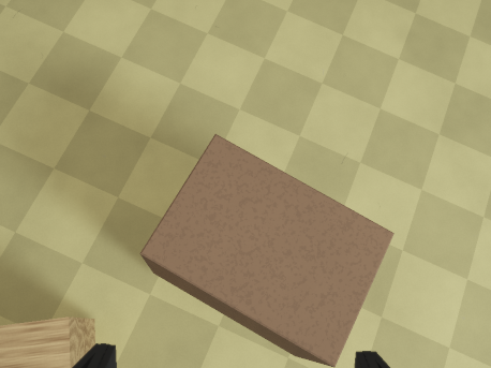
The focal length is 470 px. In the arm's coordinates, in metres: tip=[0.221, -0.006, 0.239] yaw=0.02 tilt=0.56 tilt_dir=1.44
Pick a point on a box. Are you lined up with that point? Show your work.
Box: at (268, 252)
Going straight down, the gripper lands at: (207, 339)
Gap right in the image ≈ 0.023 m
Gap up in the image ≈ 0.041 m
Image right, in the arm's axes = (cos(yaw), sin(yaw)) = (cos(0.02), sin(0.02)) = (1.000, 0.020)
Image up, in the arm's axes = (-sin(yaw), cos(yaw)) = (-0.020, 1.000)
Move = gap right × image right + gap up × image up = 0.023 × (1.000, 0.020) + 0.041 × (-0.020, 1.000) = (0.022, 0.041) m
Goal = tip + move = (0.221, -0.006) + (0.022, 0.041) = (0.243, 0.035) m
Length of the move = √(0.022² + 0.041²) = 0.047 m
Lined up (within 0.02 m)? 0.047 ≥ 0.02, so no
